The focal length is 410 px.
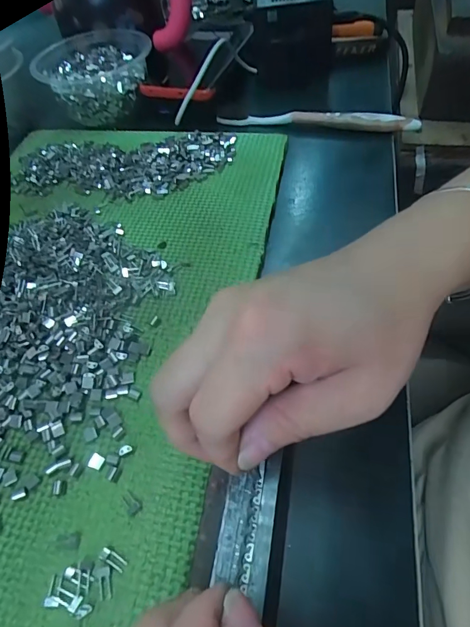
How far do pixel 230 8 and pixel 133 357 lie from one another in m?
0.584

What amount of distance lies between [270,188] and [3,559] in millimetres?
283

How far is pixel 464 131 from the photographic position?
0.371 meters

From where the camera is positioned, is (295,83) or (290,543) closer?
(290,543)

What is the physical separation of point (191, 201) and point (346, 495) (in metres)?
0.236

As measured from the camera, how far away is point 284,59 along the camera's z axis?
0.424 m

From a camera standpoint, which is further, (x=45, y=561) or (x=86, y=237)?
(x=86, y=237)

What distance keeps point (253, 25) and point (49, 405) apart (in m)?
0.416

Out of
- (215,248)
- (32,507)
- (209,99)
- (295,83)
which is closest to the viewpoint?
(32,507)

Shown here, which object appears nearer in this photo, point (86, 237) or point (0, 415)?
point (0, 415)

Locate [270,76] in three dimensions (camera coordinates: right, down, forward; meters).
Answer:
(0.038, -0.256, 0.441)

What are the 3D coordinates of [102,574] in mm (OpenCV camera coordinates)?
(-57, 112, 175)

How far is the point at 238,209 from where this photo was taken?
31.2 centimetres

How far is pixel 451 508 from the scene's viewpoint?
0.678 feet

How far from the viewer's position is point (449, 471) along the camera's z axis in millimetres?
227

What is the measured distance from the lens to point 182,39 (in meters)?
0.441

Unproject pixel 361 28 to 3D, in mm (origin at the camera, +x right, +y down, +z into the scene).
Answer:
(132, -298, 427)

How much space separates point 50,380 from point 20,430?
1.20 inches

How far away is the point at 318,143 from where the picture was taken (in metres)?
0.373

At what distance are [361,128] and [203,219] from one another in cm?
17.7

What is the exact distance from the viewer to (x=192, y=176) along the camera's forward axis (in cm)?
33.9

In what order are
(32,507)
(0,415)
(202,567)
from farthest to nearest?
1. (0,415)
2. (32,507)
3. (202,567)

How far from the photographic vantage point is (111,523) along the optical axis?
190 mm
